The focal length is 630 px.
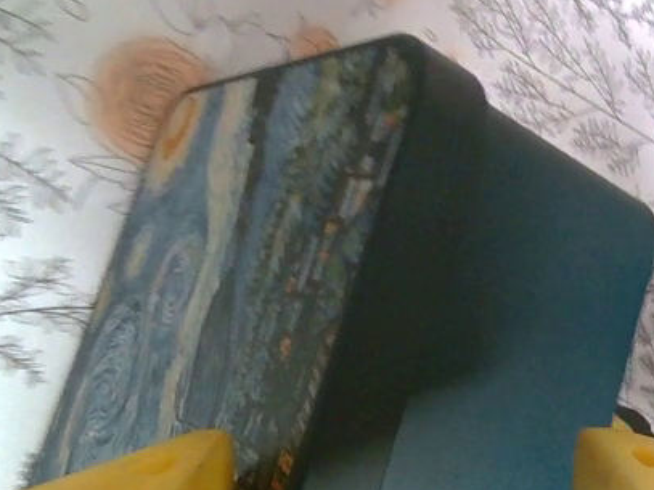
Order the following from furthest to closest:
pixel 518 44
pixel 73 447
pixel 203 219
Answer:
pixel 518 44
pixel 73 447
pixel 203 219

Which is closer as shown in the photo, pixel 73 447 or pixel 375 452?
pixel 375 452

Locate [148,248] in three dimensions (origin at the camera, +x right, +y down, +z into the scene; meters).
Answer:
(-0.047, 0.001, 0.172)

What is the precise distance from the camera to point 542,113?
0.27 m

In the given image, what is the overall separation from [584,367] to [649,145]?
0.761ft

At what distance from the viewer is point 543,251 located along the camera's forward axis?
103mm

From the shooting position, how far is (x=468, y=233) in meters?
0.09

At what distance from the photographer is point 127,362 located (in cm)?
15.1

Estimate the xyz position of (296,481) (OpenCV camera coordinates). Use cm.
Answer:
(-0.4, 3.0, 8.2)

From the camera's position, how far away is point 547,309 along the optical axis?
10.4 centimetres

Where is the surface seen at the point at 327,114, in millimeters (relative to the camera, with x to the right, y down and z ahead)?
(0, -22, 108)

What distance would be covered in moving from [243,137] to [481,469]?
0.276 ft

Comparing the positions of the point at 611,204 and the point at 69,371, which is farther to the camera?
the point at 69,371

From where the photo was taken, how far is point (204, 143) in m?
0.16

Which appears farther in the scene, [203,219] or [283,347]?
[203,219]

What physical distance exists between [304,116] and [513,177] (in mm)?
40

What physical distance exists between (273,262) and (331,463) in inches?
1.41

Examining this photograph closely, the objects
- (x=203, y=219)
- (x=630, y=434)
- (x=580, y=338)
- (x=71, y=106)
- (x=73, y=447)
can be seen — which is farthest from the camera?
(x=71, y=106)

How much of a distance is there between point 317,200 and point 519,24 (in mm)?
200

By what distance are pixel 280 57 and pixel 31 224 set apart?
0.10m

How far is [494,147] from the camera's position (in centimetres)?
9.5

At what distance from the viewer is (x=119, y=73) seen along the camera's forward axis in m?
0.20

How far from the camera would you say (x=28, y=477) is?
198mm
